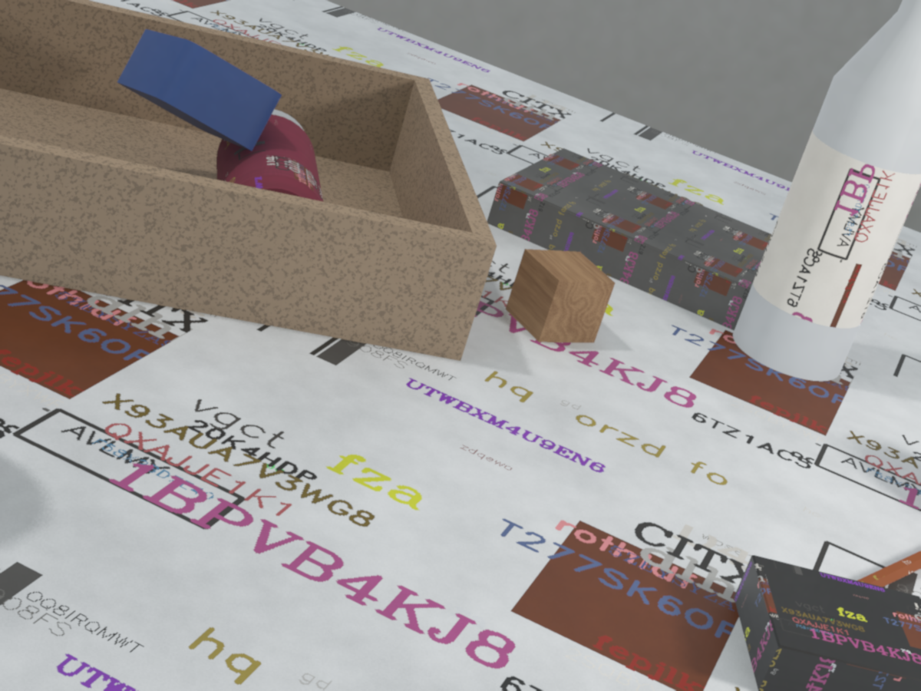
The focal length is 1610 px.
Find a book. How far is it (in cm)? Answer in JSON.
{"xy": [634, 233], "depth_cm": 112.3}
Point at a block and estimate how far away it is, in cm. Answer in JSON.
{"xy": [559, 296], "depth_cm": 98.1}
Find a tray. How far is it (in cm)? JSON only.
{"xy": [199, 88], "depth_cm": 93.8}
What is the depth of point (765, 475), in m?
0.91
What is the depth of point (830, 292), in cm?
103.2
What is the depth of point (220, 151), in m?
1.02
